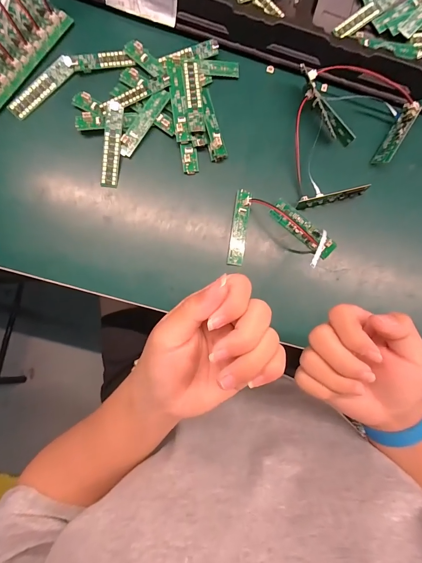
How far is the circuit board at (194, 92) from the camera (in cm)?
32.7
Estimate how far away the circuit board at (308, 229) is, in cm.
33.3
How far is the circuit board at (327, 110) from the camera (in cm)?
32.7
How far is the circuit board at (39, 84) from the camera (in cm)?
32.0
